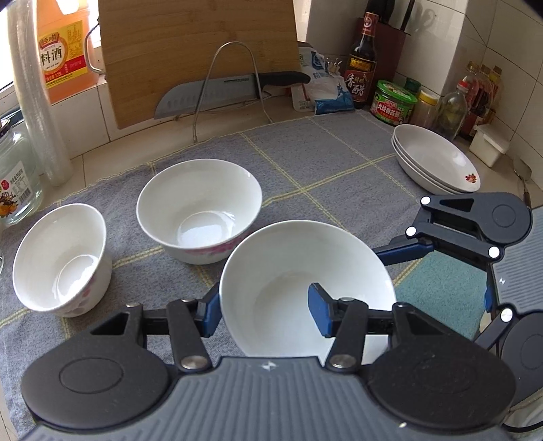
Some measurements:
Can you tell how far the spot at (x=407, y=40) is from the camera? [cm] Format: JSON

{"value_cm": 45}

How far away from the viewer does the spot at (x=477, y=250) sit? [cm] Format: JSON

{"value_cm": 11}

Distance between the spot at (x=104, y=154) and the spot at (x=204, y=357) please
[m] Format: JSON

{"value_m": 0.40}

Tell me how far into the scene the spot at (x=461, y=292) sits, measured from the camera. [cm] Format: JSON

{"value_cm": 23}

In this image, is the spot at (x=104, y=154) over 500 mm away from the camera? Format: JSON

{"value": false}

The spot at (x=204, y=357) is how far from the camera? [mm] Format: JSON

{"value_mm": 61}

